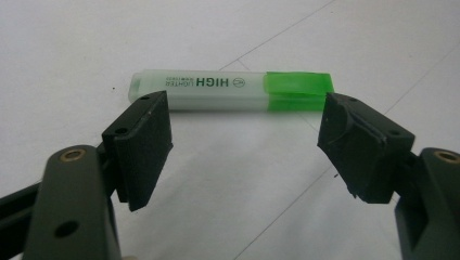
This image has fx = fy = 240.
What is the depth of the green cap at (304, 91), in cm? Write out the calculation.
Real span: about 4.1 cm
Edges: (265, 91), (333, 91)
Apparent span = 333 - 265 = 68 px
Distance = focal length * real span / apparent span = 240 * 4.1 / 68 = 14.5 cm
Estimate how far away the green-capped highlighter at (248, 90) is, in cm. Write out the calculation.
Real span: about 11.5 cm
Edges: (130, 89), (326, 92)
Apparent span = sqrt((326 - 130)^2 + (92 - 89)^2) = 196 px
Distance = focal length * real span / apparent span = 240 * 11.5 / 196 = 14.1 cm
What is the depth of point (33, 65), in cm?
16.1
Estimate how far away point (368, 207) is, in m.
0.12
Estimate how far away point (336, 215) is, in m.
0.12
